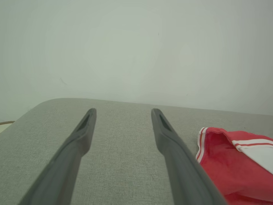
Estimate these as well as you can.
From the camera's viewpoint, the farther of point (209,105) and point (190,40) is point (209,105).
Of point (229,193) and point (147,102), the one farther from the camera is point (147,102).
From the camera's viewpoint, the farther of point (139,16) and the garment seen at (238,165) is point (139,16).
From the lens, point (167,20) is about 52.8 centimeters away.
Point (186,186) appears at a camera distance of 6.1 centimeters.
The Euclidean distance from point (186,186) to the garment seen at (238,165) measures 22.1 centimeters.
